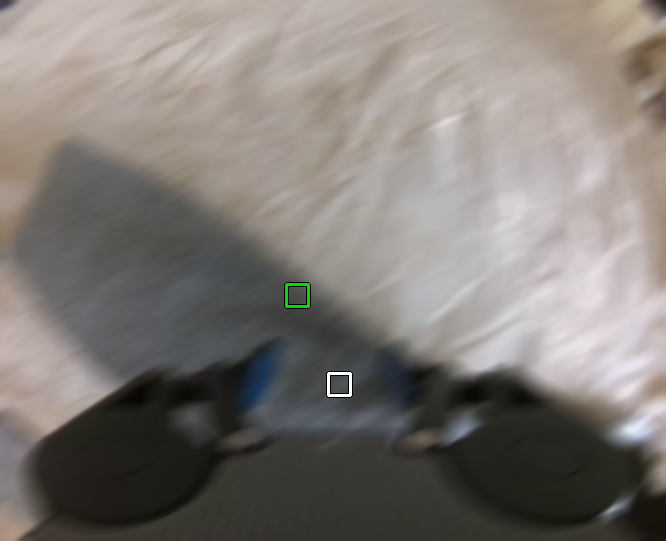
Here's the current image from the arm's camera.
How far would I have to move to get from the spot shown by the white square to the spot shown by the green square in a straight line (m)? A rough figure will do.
About 0.07 metres.
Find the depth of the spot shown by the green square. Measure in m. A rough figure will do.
About 0.21 metres.
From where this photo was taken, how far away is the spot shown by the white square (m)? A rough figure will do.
About 0.21 metres.
